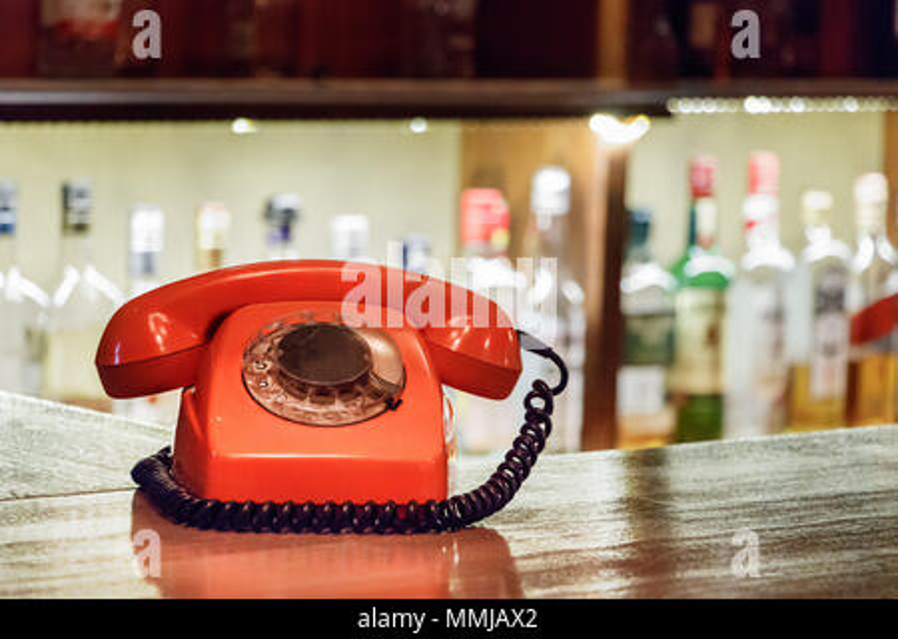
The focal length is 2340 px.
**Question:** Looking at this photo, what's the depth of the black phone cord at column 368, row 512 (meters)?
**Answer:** Around 1.293 meters

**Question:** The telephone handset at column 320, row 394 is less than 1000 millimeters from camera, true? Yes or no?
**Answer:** No

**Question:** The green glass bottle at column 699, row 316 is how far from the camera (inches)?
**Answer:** Around 89.0 inches

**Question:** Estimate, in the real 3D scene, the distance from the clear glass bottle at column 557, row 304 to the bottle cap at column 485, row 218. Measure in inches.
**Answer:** Around 4.4 inches

